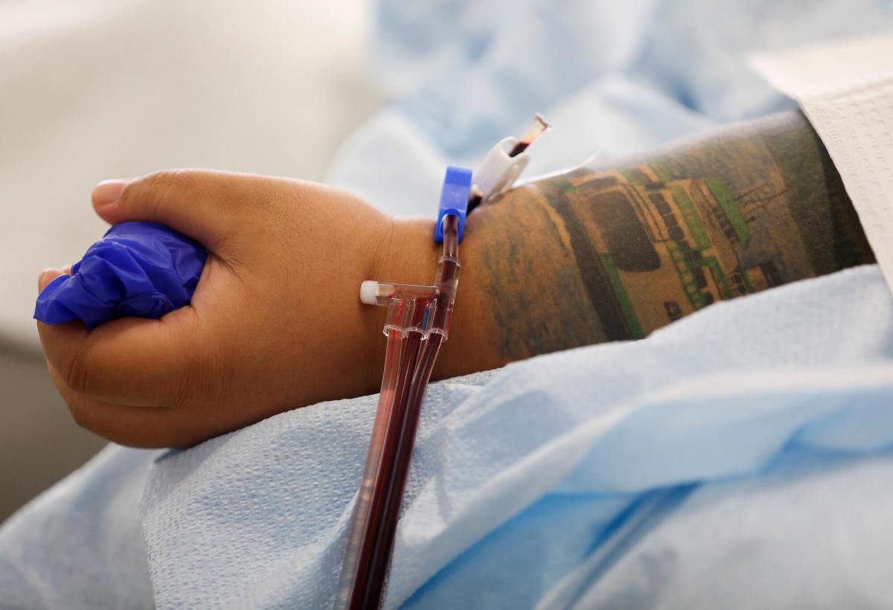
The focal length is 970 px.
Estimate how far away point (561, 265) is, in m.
0.273
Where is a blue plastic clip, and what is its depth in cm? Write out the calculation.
Location: (454, 199)
Edges: (438, 243), (461, 167)
Size in the image = sqrt((461 - 438)^2 + (243 - 167)^2) = 79 px
True size ≈ 2.3 cm
Distance from the camera = focal length * true size / size in the image = 970 * 2.3 / 79 = 28.2 cm
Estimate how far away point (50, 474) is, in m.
0.376
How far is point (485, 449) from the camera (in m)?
0.240
